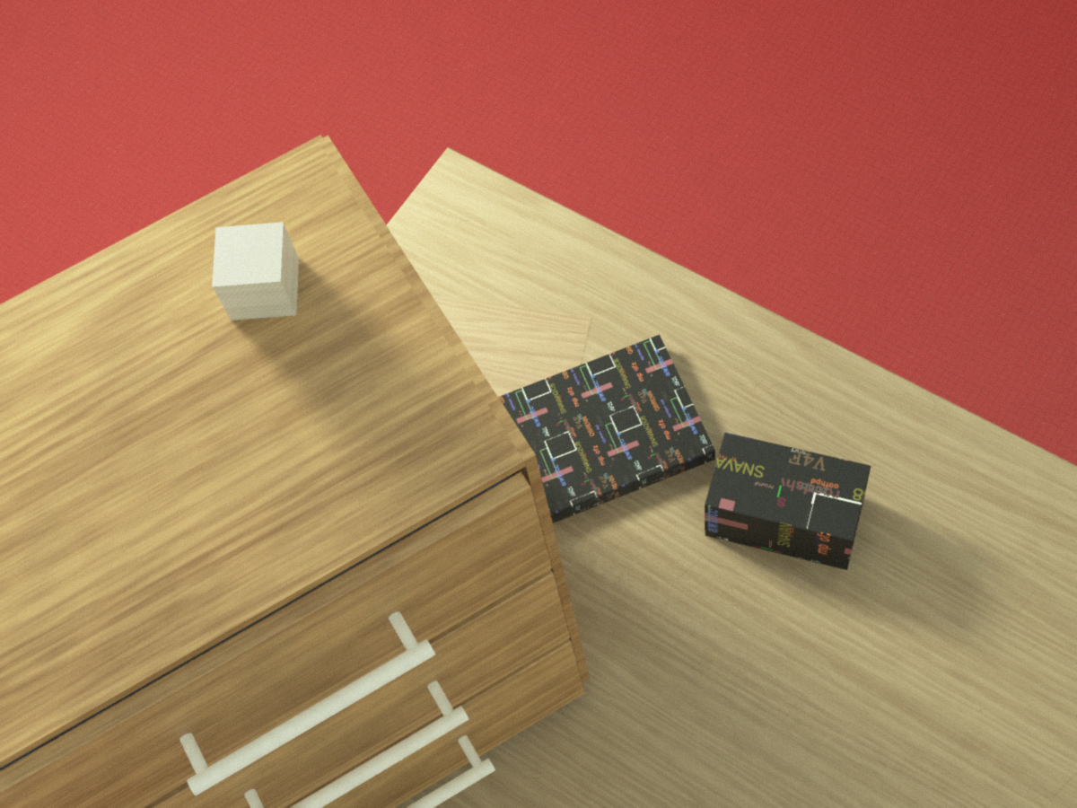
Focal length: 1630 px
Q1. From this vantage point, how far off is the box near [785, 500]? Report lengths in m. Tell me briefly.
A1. I'd say 1.3 m.

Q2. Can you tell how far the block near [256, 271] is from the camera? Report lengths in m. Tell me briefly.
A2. About 1.0 m.

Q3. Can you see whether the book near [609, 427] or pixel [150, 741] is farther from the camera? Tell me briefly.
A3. The book near [609, 427].

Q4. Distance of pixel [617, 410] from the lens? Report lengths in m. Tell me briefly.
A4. It's 1.5 m away.

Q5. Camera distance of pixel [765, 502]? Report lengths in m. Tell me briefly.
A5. 1.4 m from the camera.

